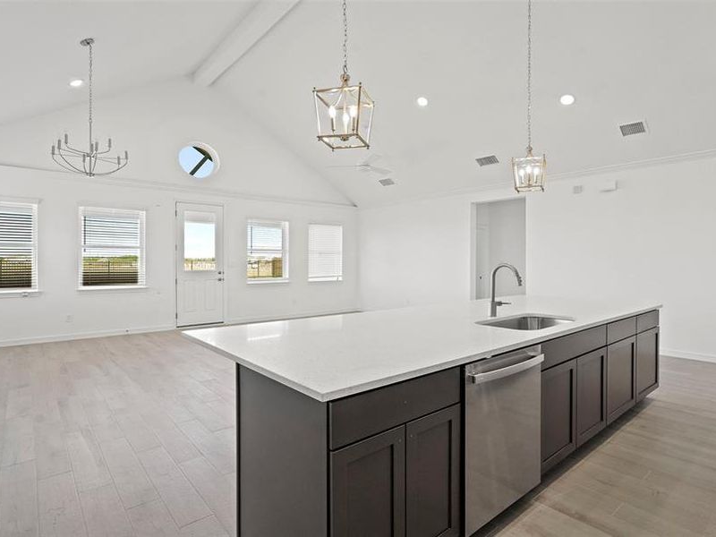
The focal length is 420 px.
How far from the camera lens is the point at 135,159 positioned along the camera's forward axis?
22.9 feet

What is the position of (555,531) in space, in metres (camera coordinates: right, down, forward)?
(0.88, 1.17, 1.86)

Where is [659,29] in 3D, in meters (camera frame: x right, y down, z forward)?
(2.79, -2.21, 3.83)

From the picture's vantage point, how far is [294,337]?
6.66ft

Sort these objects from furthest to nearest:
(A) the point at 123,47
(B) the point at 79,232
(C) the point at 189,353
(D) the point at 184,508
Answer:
(B) the point at 79,232 > (C) the point at 189,353 > (A) the point at 123,47 > (D) the point at 184,508

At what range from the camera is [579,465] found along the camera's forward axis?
244 cm

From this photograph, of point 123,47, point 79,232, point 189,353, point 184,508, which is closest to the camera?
point 184,508

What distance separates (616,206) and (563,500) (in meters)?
4.95

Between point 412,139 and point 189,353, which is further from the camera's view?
point 412,139

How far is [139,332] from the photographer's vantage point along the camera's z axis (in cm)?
709

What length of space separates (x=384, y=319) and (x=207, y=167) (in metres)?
6.39

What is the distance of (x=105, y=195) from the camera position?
6786 millimetres

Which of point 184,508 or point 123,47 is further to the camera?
point 123,47

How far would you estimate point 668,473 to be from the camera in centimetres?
235

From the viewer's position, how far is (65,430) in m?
3.10

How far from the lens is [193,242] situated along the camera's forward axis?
771 cm

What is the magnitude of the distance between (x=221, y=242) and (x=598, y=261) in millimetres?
6346

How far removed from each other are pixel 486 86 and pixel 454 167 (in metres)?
2.03

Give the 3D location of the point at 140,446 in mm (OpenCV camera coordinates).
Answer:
(-1427, 1167, 2835)

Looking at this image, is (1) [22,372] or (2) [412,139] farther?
(2) [412,139]

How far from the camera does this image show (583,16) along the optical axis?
3975mm

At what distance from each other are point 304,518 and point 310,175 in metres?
8.25

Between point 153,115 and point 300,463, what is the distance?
715 centimetres
